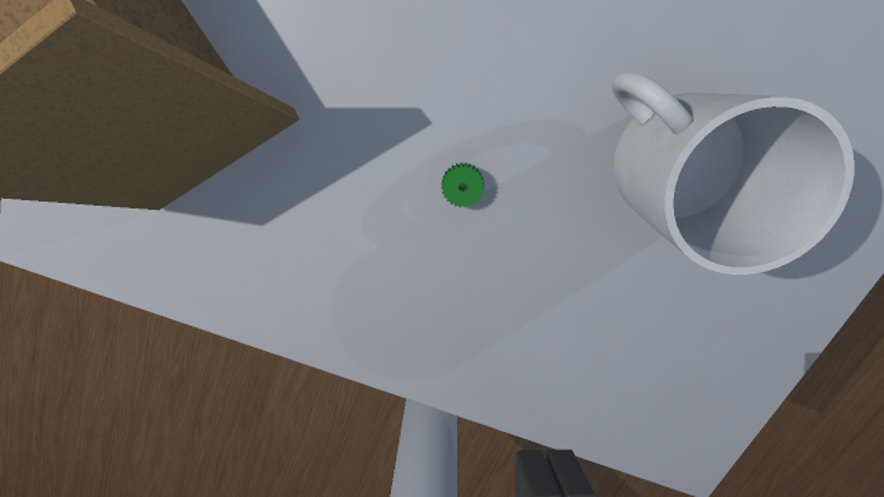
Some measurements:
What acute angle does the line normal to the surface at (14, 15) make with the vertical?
about 0°
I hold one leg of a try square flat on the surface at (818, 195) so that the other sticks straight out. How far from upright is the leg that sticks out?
about 90°
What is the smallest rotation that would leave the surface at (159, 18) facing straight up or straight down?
about 90°
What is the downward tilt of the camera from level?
about 70°
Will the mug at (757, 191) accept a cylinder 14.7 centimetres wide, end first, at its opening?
nope
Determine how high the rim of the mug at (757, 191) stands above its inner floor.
about 7.7 centimetres
